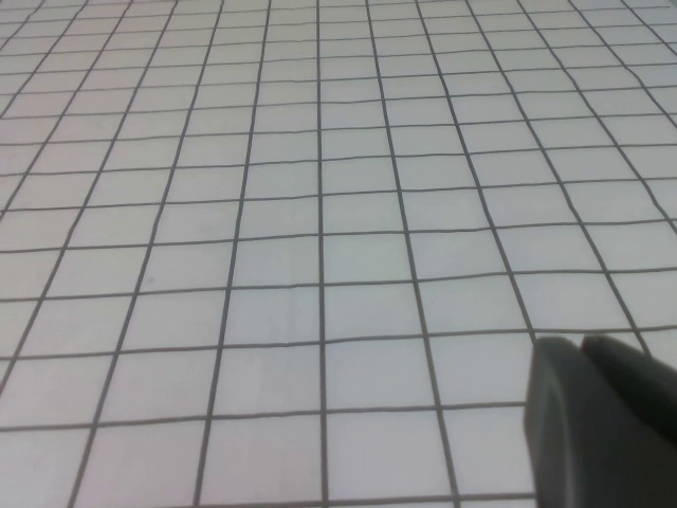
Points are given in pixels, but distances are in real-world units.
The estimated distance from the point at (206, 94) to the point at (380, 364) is twenty-nine centimetres.
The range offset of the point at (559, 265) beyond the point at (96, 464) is seven centimetres.
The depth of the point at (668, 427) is nine centimetres.
